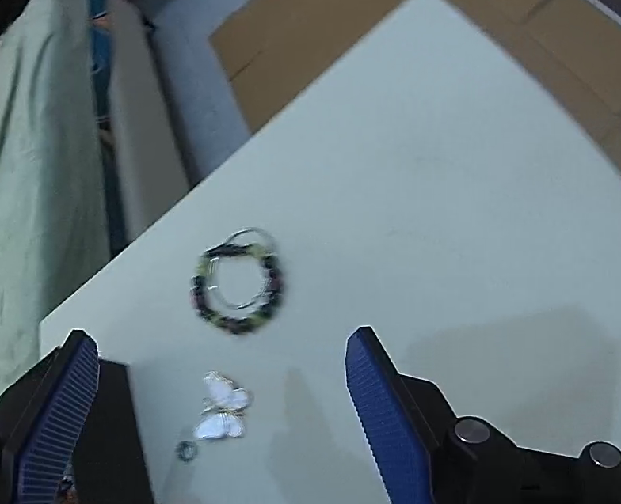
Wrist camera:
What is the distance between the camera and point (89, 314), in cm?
38.1 cm
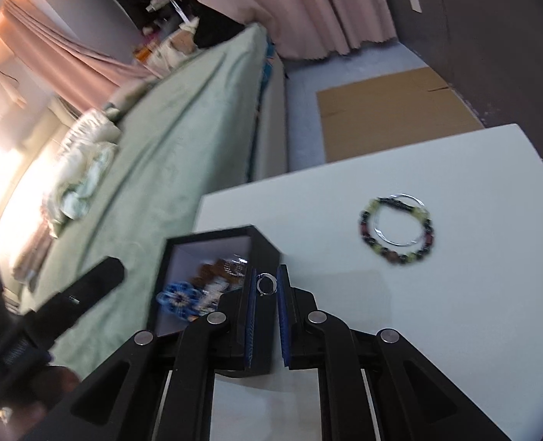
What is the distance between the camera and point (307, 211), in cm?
24.1 cm
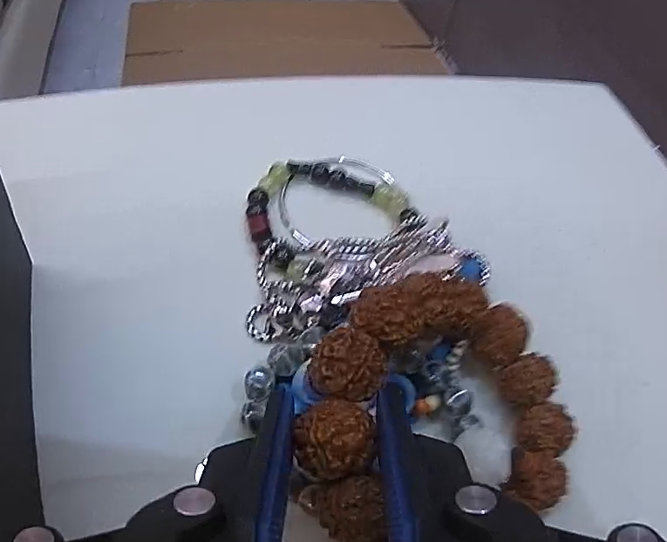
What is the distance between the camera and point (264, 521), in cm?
7.9 cm
